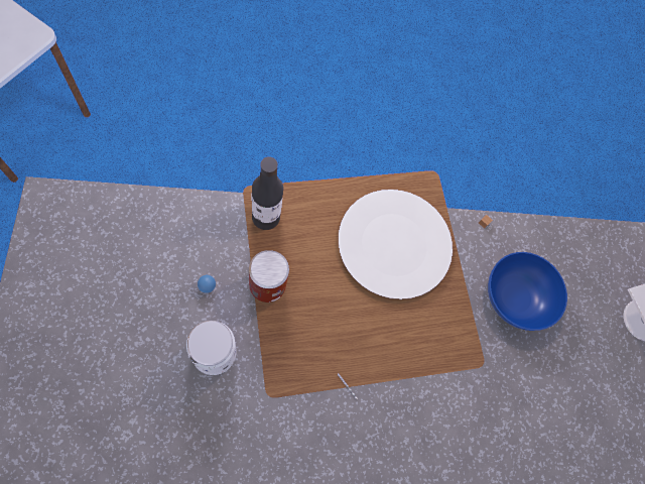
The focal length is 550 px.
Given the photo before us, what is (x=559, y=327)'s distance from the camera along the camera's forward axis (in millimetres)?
1161

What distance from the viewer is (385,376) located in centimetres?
108.1

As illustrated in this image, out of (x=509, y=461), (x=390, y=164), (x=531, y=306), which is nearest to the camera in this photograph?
(x=509, y=461)

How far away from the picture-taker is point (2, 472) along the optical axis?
0.946 metres

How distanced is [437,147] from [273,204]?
1.513 meters

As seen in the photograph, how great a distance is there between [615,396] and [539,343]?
18.1cm

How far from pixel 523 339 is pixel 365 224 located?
405mm

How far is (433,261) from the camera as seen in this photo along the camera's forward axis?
3.831 feet

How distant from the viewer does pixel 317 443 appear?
1.023 m

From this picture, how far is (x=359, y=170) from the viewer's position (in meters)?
2.307

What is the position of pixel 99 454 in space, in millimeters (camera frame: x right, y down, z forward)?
(-394, 375, 973)

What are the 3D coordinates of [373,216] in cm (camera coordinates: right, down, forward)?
(11.0, -5.6, 119.3)

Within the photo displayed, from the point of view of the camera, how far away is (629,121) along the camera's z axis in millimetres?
2569

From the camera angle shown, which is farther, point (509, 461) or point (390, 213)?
point (390, 213)

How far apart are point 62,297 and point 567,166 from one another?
214.6 cm

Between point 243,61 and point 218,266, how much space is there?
156.8 centimetres

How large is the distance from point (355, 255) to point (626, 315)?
1.958 ft

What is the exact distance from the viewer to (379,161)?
2.334 meters

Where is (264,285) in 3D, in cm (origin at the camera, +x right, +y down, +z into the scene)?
(-10.5, 8.0, 100.3)

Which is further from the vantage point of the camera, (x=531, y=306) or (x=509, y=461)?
(x=531, y=306)

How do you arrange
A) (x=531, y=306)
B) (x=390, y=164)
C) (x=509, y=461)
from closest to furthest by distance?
(x=509, y=461) < (x=531, y=306) < (x=390, y=164)

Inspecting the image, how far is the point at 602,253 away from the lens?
4.053ft
